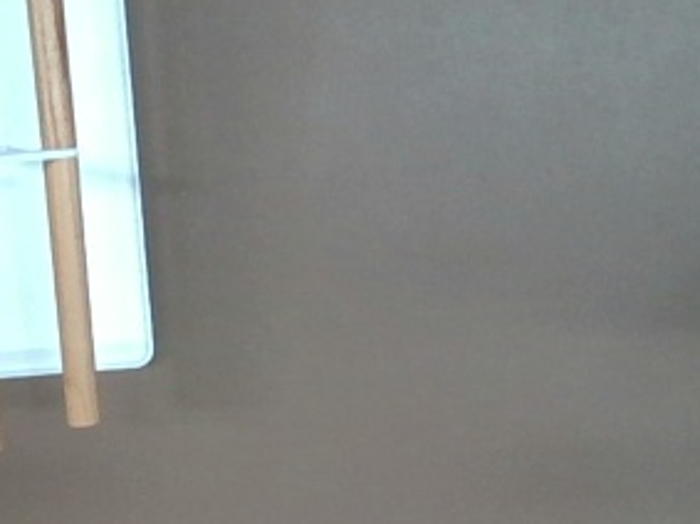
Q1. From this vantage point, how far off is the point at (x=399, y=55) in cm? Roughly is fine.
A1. Roughly 52 centimeters from the viewpoint.

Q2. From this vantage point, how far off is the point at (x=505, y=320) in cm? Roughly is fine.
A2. Roughly 56 centimeters from the viewpoint.

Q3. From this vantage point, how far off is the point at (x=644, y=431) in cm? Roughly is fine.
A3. Roughly 58 centimeters from the viewpoint.

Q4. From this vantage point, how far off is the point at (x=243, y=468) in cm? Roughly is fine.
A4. Roughly 54 centimeters from the viewpoint.

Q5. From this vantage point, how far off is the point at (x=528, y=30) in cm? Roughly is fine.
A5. Roughly 54 centimeters from the viewpoint.

